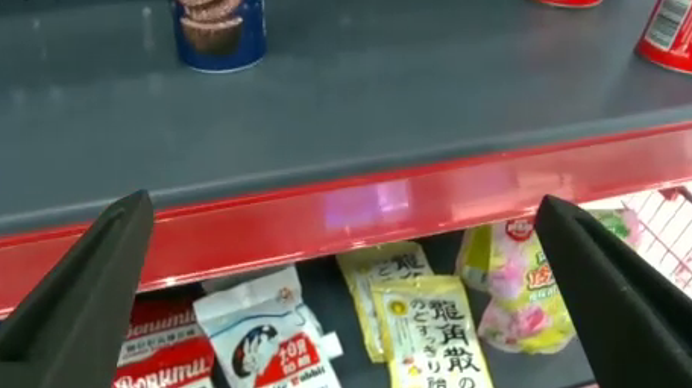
[INFO] which farther pixel (619, 64) vs pixel (609, 165): pixel (619, 64)
[INFO] viewer distance to pixel (616, 161): 31.2 cm
[INFO] real distance pixel (41, 114) to pixel (662, 91): 40.3 cm
